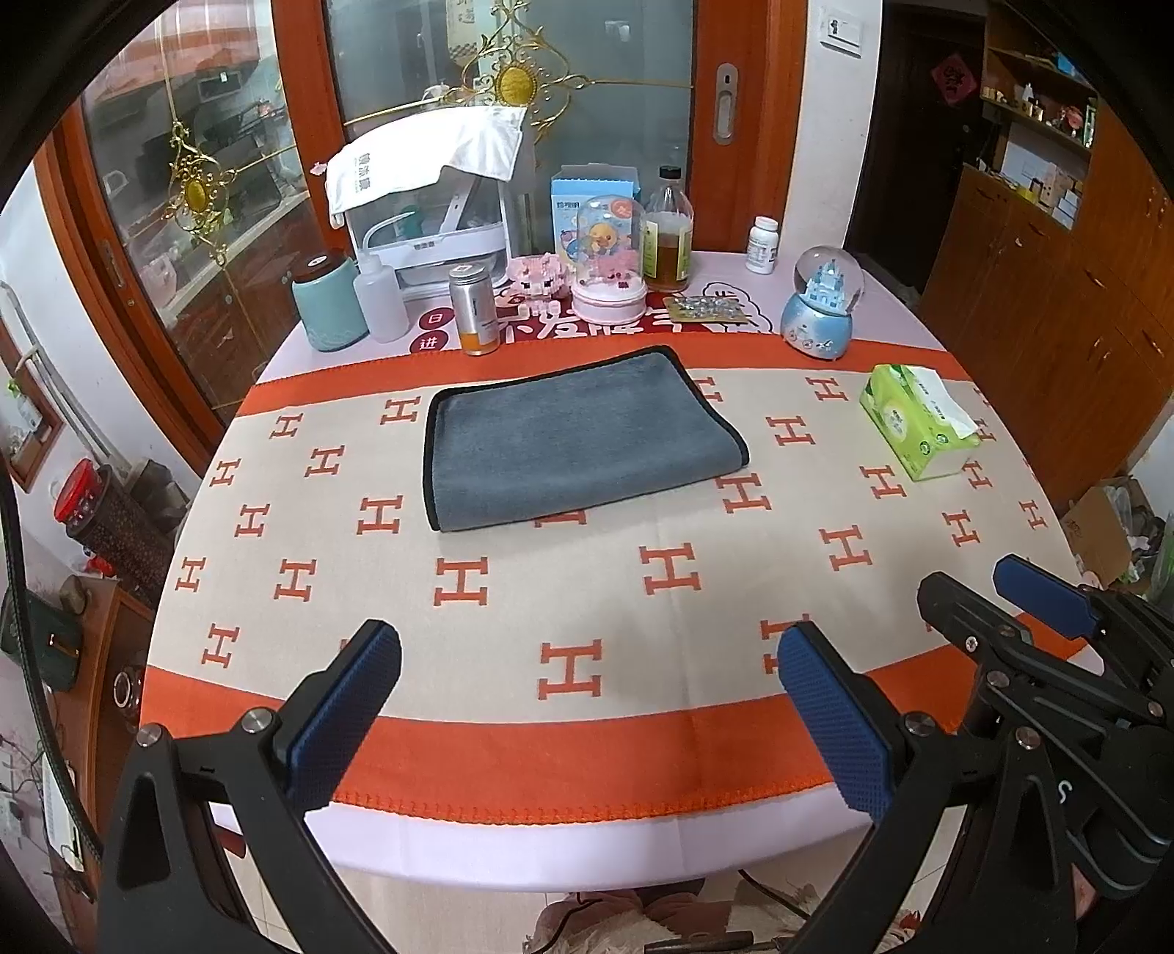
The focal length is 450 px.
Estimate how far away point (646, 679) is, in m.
0.316
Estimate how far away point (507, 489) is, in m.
0.392
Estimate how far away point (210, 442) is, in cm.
105.7
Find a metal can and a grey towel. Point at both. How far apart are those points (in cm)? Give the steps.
Metal can: pixel (470, 286), depth: about 48.2 cm
Grey towel: pixel (613, 428), depth: about 44.7 cm
Difference across the image: about 24.4 cm
Depth difference = 48.2 - 44.7 = 3.5 cm
Total distance = sqrt(difference across the image^2 + depth difference^2) = sqrt(24.4^2 + 3.5^2) = 24.6 cm
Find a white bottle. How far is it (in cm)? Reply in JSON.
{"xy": [764, 236], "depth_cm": 63.7}
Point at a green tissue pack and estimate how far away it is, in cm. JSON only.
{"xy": [931, 435], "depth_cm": 37.9}
